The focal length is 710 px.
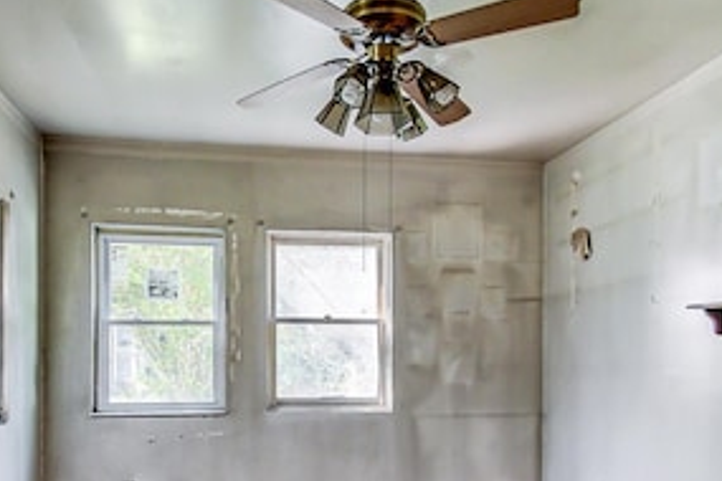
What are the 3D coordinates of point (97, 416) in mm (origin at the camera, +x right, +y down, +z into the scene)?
(-1587, 1066, 4123)

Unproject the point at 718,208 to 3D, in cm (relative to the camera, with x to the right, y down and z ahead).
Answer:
(151, -11, 313)

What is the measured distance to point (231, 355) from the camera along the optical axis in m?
4.33

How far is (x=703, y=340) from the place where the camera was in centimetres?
316

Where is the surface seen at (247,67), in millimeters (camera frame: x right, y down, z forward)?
(-498, -718, 3223)

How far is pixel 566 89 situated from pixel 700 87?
0.57 metres

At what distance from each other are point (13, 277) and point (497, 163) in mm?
3003

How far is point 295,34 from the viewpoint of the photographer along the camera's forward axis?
2879mm

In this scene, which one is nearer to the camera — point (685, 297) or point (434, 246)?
point (685, 297)

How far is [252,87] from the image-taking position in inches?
137

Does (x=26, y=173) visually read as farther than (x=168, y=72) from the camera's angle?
Yes

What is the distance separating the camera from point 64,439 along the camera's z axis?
407 cm

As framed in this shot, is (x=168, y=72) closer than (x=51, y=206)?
Yes

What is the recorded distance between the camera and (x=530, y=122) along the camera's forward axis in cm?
404

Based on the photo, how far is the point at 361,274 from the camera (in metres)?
4.65

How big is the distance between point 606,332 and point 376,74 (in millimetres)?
2304

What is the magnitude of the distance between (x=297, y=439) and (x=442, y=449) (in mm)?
950

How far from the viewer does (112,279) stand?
4.33 m

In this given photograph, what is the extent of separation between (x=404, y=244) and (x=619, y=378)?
61.7 inches

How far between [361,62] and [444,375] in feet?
8.81

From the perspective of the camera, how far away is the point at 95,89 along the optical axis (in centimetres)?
354
